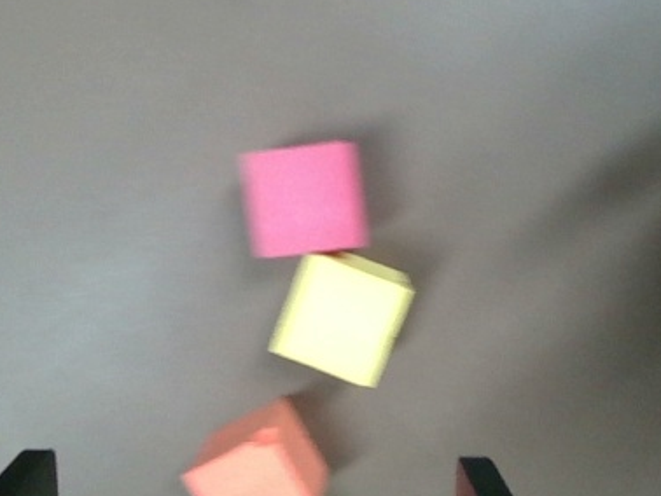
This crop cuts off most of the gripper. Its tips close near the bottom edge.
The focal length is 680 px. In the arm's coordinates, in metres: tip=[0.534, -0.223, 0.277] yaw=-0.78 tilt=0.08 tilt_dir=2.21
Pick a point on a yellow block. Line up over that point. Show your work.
Yellow block: at (348, 303)
Going straight down, the gripper lands at: (315, 314)
Gap right in the picture ≈ 0.019 m
Gap up in the picture ≈ 0.008 m
Picture right, in the arm's axes = (cos(yaw), sin(yaw)) = (cos(-0.78), sin(-0.78)) = (0.711, -0.703)
Picture up, in the arm's axes = (-sin(yaw), cos(yaw)) = (0.703, 0.711)
Move = gap right × picture right + gap up × picture up = 0.019 × (0.711, -0.703) + 0.008 × (0.703, 0.711) = (0.019, -0.008) m
Target = tip + move = (0.534, -0.223) + (0.019, -0.008) = (0.553, -0.231) m
Distance to move = √(0.019² + (-0.008)²) = 0.021 m
Lined up already (within 0.02 m)? 0.021 ≥ 0.02, so no
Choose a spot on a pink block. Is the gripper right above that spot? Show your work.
Pink block: at (305, 203)
Going straight down, the gripper lands at: (315, 314)
Gap right in the picture ≈ -0.005 m
Gap up in the picture ≈ 0.064 m
Picture right, in the arm's axes = (cos(yaw), sin(yaw)) = (cos(-0.78), sin(-0.78)) = (0.711, -0.703)
Picture up, in the arm's axes = (-sin(yaw), cos(yaw)) = (0.703, 0.711)
Move = gap right × picture right + gap up × picture up = -0.005 × (0.711, -0.703) + 0.064 × (0.703, 0.711) = (0.041, 0.049) m
Target = tip + move = (0.534, -0.223) + (0.041, 0.049) = (0.575, -0.174) m
Distance to move = √(0.041² + 0.049²) = 0.064 m
Lined up (within 0.02 m)? 0.064 ≥ 0.02, so no
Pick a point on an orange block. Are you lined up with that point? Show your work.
Orange block: at (254, 481)
Going straight down, the gripper lands at: (315, 314)
Gap right in the picture ≈ -0.038 m
Gap up in the picture ≈ -0.099 m
Picture right, in the arm's axes = (cos(yaw), sin(yaw)) = (cos(-0.78), sin(-0.78)) = (0.711, -0.703)
Picture up, in the arm's axes = (-sin(yaw), cos(yaw)) = (0.703, 0.711)
Move = gap right × picture right + gap up × picture up = -0.038 × (0.711, -0.703) + (-0.099) × (0.703, 0.711) = (-0.097, -0.044) m
Target = tip + move = (0.534, -0.223) + (-0.097, -0.044) = (0.437, -0.267) m
Distance to move = √((-0.097)² + (-0.044)²) = 0.107 m
Lined up (within 0.02 m)? 0.107 ≥ 0.02, so no
